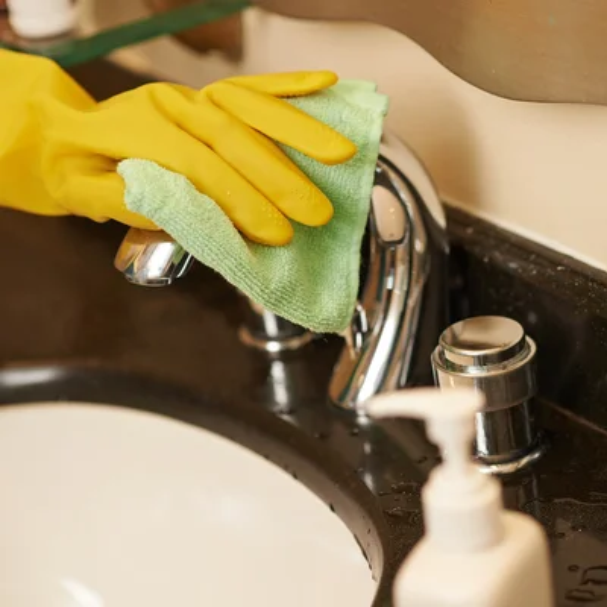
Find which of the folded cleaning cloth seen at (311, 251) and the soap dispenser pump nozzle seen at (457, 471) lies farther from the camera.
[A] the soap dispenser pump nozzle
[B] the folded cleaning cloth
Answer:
[B]
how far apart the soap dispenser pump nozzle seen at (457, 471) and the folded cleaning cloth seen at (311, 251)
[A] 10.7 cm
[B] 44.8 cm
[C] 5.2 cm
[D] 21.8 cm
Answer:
[D]
